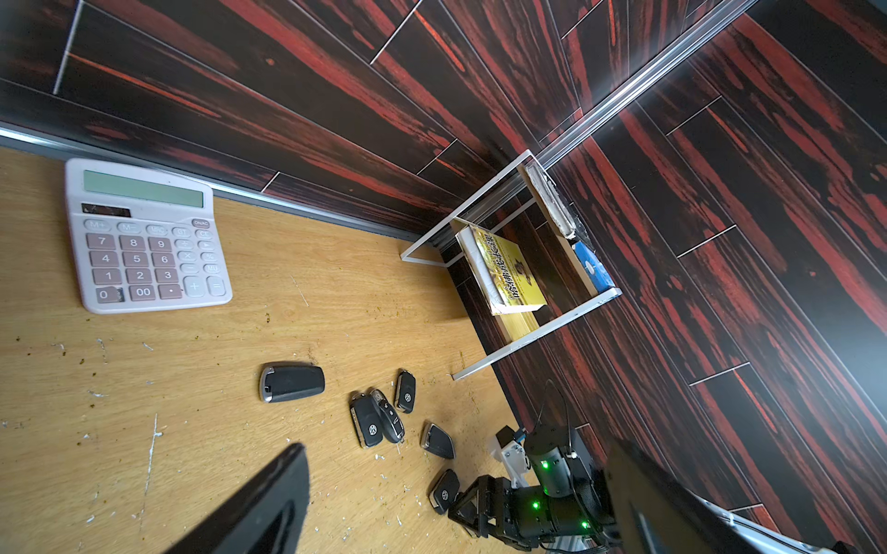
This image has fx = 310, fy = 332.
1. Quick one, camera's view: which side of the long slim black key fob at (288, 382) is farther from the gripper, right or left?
Left.
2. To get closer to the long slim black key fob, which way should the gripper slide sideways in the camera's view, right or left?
Left.
